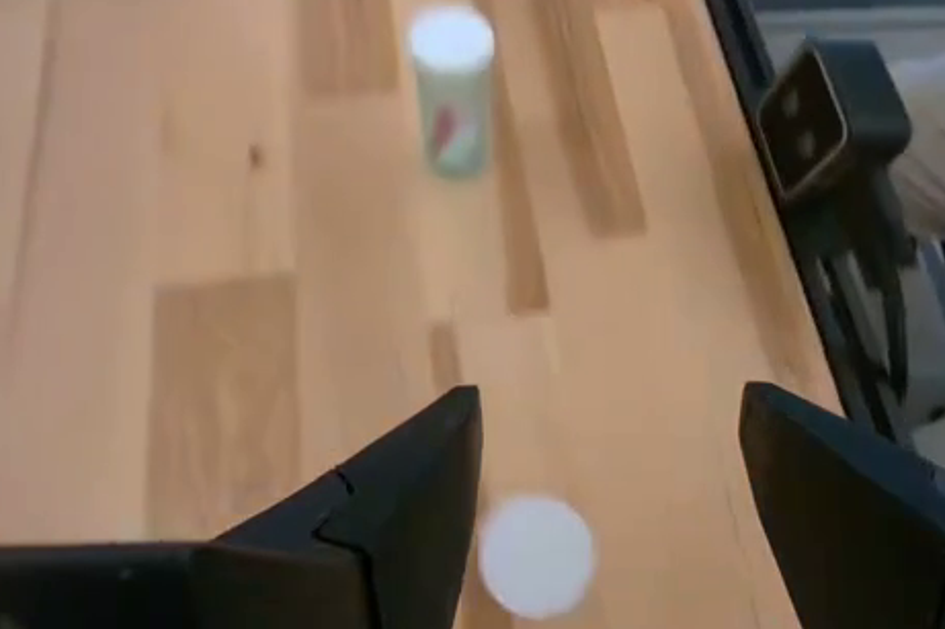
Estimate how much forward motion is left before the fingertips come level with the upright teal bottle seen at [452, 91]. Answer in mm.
119

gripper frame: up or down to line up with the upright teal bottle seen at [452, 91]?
up

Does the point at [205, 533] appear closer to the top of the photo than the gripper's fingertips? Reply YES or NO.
NO.

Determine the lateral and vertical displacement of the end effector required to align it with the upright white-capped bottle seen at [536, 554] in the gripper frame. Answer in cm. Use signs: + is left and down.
1.3, 5.0

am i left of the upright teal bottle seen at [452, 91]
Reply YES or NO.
NO.

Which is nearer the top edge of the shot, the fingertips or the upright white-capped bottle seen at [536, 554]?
The fingertips.

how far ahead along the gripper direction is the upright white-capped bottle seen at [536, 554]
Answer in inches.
1.0

